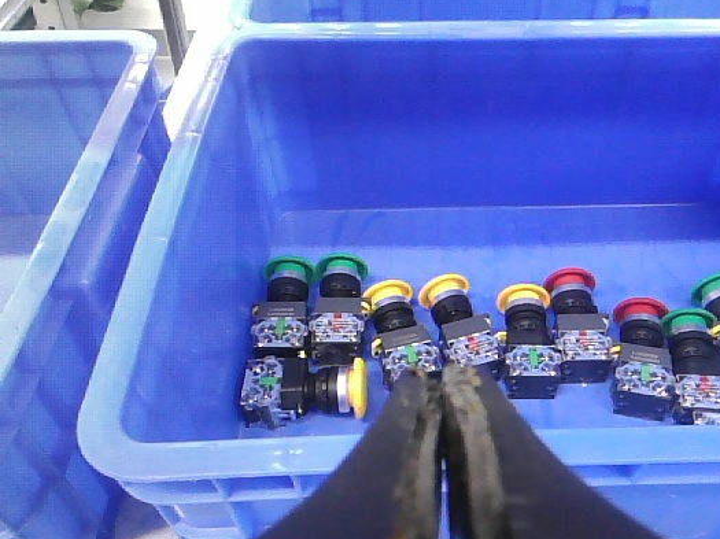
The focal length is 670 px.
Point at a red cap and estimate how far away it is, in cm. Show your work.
Location: (641, 303)
Edges: (614, 312), (665, 305)
Size in the image = √((665 − 614)² + (312 − 305)²) = 51 px
Real size ≈ 3.4 cm
Distance from the camera = focal length × real size / size in the image = 670 × 3.4 / 51 = 44.7 cm
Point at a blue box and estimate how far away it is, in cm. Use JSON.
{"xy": [653, 155], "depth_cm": 54.0}
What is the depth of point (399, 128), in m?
0.51
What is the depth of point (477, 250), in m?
0.54
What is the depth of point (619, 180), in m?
0.56
